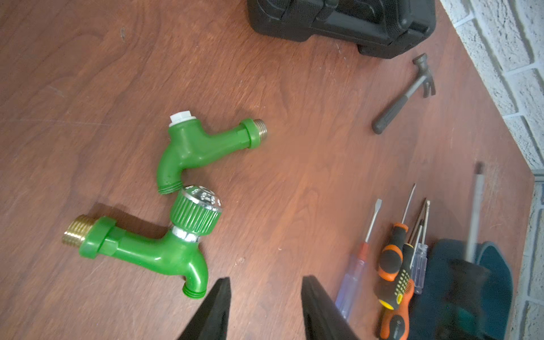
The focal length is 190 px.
State whether the black tool case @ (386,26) appears left or right of the gripper.
a. right b. left
a.
How much does the wrist need to advance for the fingertips to be even with the hammer?
a. 8.1cm b. 15.4cm c. 29.3cm d. 55.7cm
c.
How far to go forward till I'm level with the orange-and-black screwdriver @ (391,253)?
a. 24.6cm b. 13.3cm
b.
